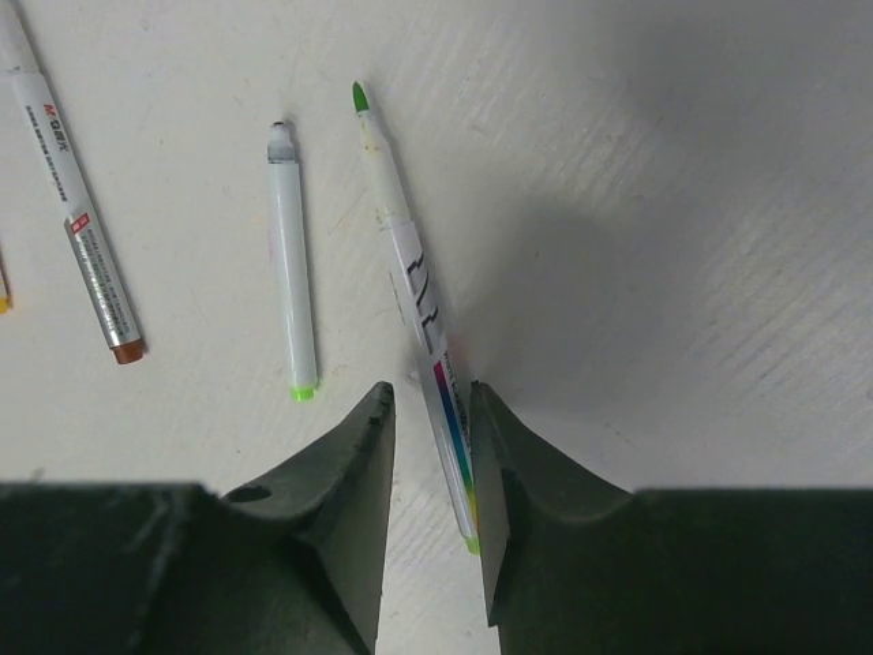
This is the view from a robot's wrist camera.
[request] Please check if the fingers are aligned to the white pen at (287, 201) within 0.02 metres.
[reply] No.
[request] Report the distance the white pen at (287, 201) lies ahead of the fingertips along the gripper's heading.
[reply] I'd say 1.6 inches.
